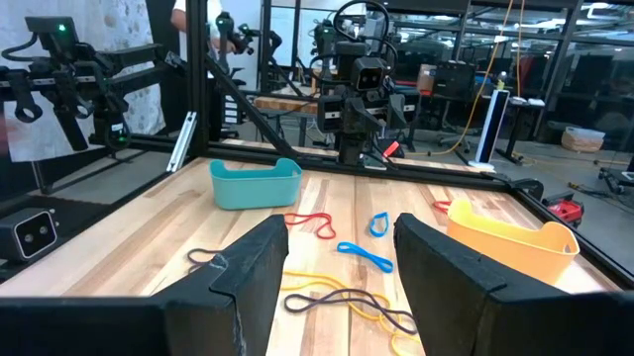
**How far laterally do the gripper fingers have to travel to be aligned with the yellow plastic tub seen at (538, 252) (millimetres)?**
right: 258

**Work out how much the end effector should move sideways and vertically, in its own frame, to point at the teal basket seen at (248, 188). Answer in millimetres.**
left: 120, then down: 147

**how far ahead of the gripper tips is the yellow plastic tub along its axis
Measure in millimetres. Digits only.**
233

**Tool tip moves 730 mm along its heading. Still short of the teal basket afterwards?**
no

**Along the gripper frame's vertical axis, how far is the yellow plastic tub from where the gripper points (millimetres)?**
down: 168

